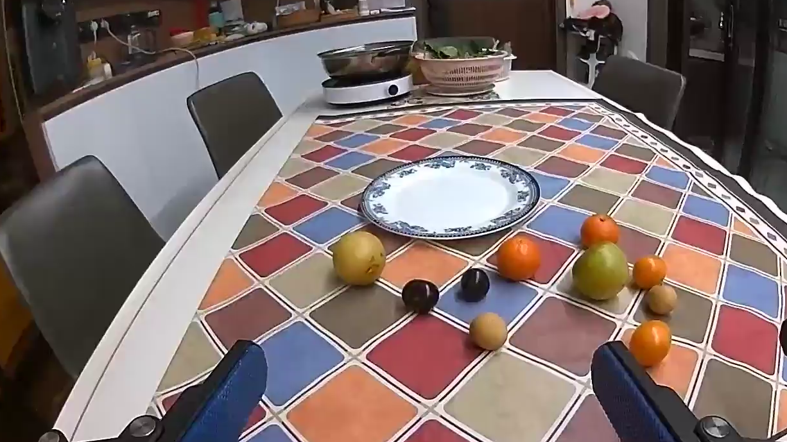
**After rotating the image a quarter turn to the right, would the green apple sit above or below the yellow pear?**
Below.

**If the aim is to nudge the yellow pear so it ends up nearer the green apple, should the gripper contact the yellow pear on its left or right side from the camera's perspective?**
Left.

